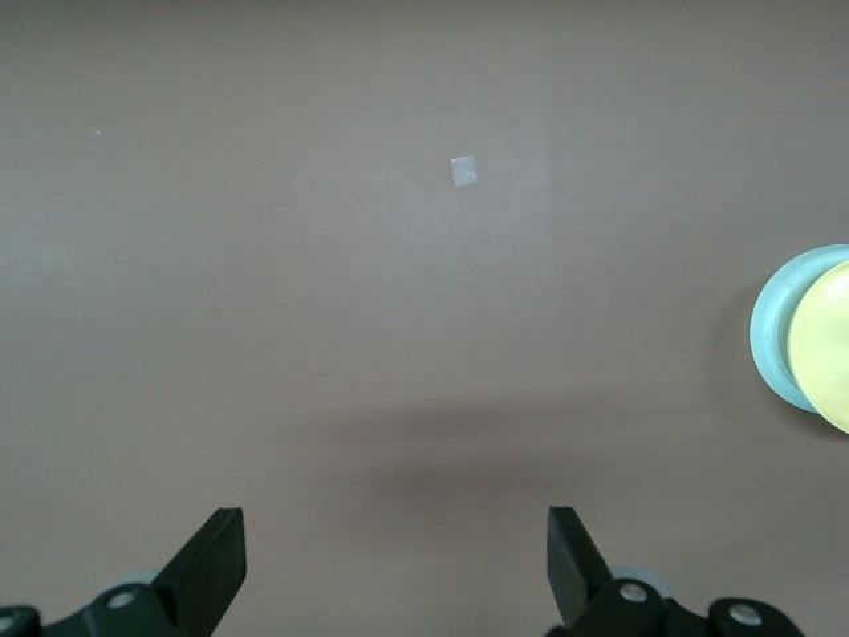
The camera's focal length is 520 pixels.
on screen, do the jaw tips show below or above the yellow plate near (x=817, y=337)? below
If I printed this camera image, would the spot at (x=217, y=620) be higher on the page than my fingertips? no
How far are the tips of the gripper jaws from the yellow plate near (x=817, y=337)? 40.6 cm
